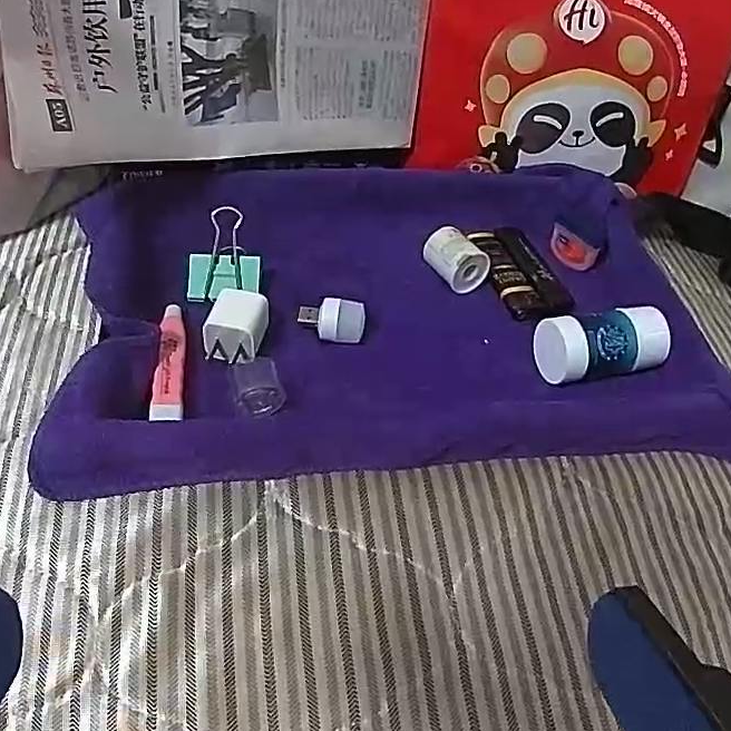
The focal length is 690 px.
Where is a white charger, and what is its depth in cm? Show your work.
Pixel: (234, 331)
Endpoints: (227, 361), (243, 290)
Apparent size = √((243 - 227)² + (361 - 290)²) = 73 px
Actual size ≈ 3.8 cm
Distance from the camera = focal length × actual size / apparent size = 690 × 3.8 / 73 = 35.9 cm
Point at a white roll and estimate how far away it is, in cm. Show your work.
Pixel: (457, 259)
Endpoints: (432, 232), (480, 285)
Apparent size = √((480 - 432)² + (285 - 232)²) = 72 px
Actual size ≈ 4.3 cm
Distance from the camera = focal length × actual size / apparent size = 690 × 4.3 / 72 = 41.2 cm
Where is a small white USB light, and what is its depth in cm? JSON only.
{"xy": [342, 317], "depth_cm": 35.9}
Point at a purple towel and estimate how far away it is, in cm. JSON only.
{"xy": [407, 426], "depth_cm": 29.8}
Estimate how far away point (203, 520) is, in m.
0.30
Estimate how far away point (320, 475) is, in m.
0.32
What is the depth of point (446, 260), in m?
0.39
